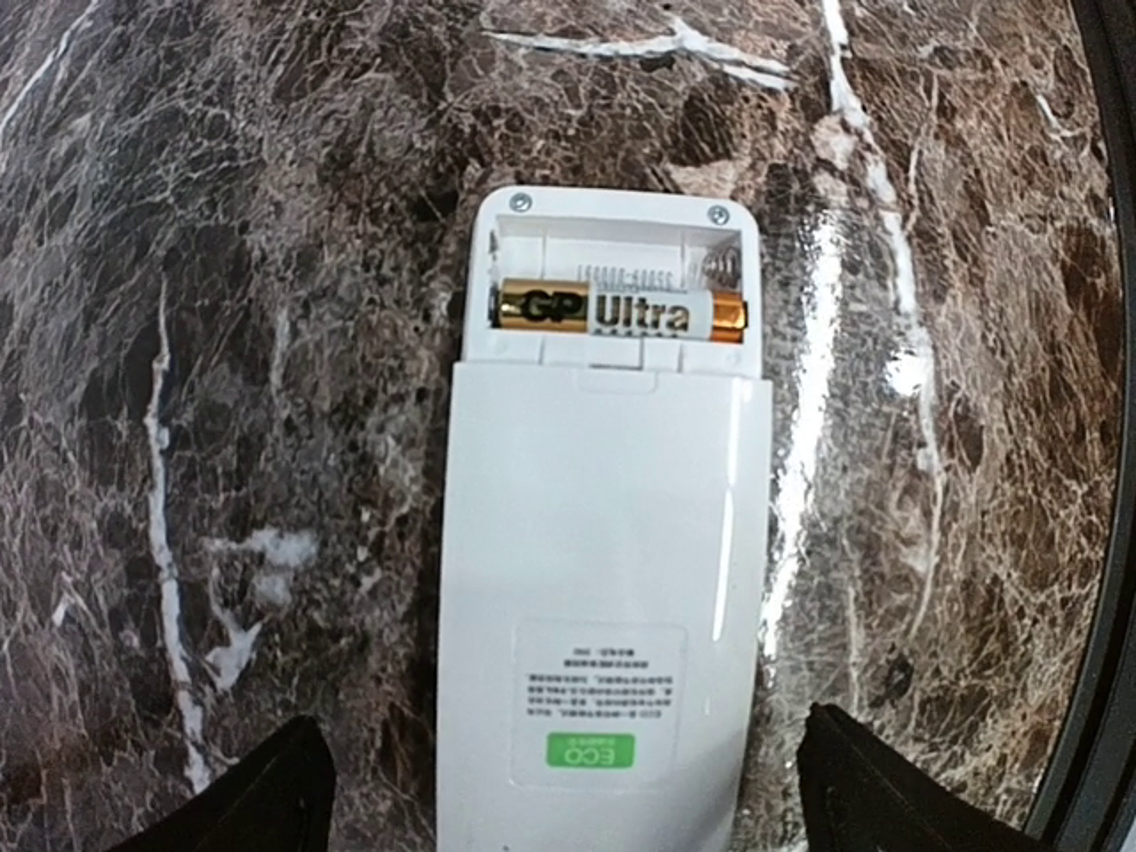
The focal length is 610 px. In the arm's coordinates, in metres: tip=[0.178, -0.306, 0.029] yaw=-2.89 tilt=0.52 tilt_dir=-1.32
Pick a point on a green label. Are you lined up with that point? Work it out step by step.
Green label: pixel (570, 749)
Going straight down, the gripper lands at: (568, 748)
Error right in the picture ≈ 0.000 m
Error up in the picture ≈ 0.000 m
Picture right, in the arm's axes = (cos(yaw), sin(yaw)) = (cos(-2.89), sin(-2.89)) = (-0.969, -0.249)
Picture up, in the arm's axes = (-sin(yaw), cos(yaw)) = (0.249, -0.969)
Move = error right * picture right + error up * picture up = 0.000 * (-0.969, -0.249) + 0.000 * (0.249, -0.969) = (0.000, 0.000) m
New position = tip + move = (0.178, -0.306) + (0.000, 0.000) = (0.178, -0.306) m
Distance to move = sqrt(0.000^2 + 0.000^2) = 0.000 m
Lined up (within 0.02 m)? 0.000 < 0.02, so yes
